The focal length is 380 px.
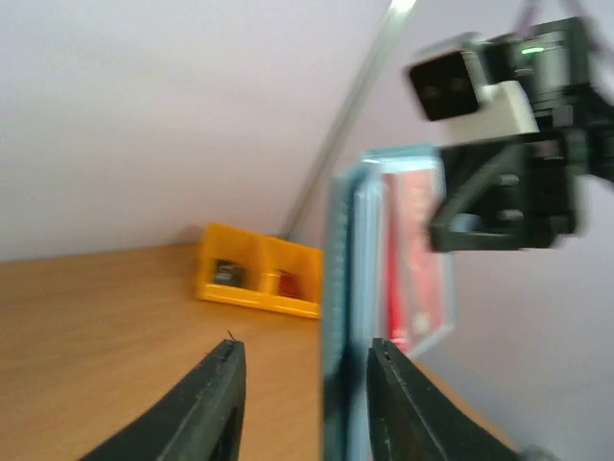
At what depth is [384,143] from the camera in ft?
2.88

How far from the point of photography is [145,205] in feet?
2.23

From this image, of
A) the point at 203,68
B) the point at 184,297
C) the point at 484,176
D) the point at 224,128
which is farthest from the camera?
the point at 224,128

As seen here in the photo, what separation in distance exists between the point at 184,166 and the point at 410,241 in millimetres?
594

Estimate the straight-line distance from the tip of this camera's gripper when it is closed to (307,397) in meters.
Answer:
0.54

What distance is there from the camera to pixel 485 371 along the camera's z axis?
76.6 centimetres

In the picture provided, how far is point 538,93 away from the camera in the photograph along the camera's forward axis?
0.838 feet

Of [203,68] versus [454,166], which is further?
[203,68]

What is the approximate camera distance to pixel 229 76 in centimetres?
65.0

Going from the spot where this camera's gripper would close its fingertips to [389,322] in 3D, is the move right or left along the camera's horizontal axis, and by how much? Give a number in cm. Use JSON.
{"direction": "right", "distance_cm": 3.6}

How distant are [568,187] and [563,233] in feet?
0.09

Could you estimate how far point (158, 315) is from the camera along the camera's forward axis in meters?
0.60

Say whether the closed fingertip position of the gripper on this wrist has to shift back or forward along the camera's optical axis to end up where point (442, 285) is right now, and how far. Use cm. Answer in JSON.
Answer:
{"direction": "forward", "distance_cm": 10.2}

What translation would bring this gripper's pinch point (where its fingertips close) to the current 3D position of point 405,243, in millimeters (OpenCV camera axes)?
(46, -27, 78)

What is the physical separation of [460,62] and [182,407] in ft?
0.73

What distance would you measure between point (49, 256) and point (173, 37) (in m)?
0.40

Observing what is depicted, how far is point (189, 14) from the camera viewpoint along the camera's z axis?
54.1 centimetres

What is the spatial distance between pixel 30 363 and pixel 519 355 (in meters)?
0.81

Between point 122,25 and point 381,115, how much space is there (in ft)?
1.87

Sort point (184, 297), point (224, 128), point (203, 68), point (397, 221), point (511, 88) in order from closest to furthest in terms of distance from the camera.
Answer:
point (397, 221) < point (511, 88) < point (203, 68) < point (184, 297) < point (224, 128)

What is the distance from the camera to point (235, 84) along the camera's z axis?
66.7 cm

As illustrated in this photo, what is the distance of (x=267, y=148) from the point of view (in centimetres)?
82.0

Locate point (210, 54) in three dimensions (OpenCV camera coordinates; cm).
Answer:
(-15.0, -27.8, 59.9)

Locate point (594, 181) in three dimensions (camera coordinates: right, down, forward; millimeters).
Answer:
(503, -79, 644)

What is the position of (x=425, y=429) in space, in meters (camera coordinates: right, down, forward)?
(0.020, 0.033, 0.062)

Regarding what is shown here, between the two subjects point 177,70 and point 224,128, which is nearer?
point 177,70
